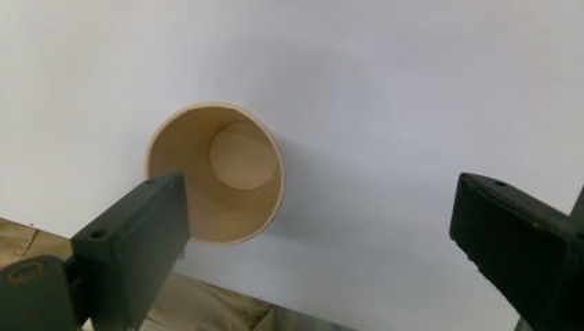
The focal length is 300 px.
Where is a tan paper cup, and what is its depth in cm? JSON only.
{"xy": [214, 142], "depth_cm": 22.6}
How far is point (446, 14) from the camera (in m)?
0.208
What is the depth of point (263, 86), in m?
0.221
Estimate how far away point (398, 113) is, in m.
0.220
